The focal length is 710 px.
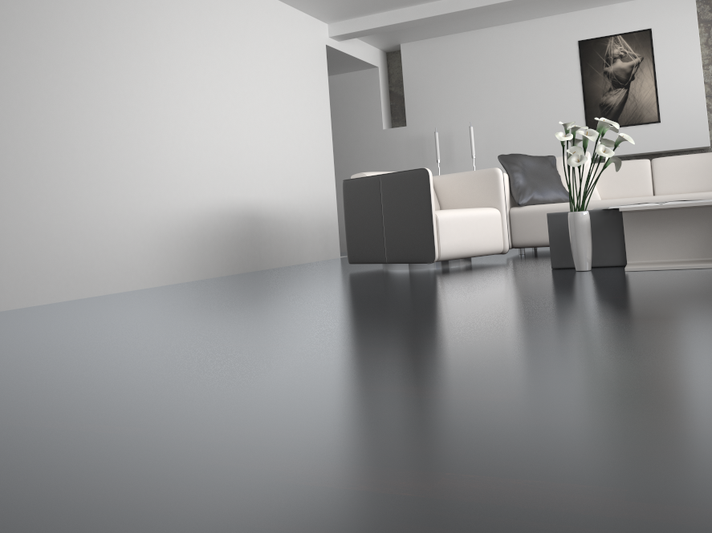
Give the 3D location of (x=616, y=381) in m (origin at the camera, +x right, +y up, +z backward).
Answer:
(0.48, -0.21, -1.34)

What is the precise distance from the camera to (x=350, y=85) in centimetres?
872

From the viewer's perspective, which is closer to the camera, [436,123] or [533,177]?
[533,177]

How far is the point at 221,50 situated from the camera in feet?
18.4

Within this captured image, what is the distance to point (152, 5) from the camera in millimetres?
4874

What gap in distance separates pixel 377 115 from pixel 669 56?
131 inches

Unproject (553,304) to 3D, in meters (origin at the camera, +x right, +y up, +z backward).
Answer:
(0.68, -0.13, -2.46)

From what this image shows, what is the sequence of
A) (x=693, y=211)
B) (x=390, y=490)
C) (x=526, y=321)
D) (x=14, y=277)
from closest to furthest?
(x=390, y=490) → (x=526, y=321) → (x=693, y=211) → (x=14, y=277)

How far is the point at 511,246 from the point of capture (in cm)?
558

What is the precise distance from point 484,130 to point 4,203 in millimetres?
5557

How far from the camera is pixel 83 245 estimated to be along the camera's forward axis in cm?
431

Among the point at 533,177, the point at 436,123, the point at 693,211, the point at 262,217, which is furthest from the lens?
the point at 436,123

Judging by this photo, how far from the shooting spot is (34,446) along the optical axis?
46.6 inches

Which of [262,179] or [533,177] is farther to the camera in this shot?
[262,179]

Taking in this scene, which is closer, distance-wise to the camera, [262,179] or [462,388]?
[462,388]

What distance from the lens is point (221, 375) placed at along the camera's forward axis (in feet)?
5.43

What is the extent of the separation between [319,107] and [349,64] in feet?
4.79

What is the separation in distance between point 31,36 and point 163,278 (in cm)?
180

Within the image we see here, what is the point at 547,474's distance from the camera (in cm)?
90

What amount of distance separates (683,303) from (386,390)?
133 cm

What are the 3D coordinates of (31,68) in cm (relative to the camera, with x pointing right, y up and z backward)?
(-187, 114, -396)

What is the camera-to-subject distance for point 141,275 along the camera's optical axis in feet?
15.6

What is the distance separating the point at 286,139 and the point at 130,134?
204 centimetres
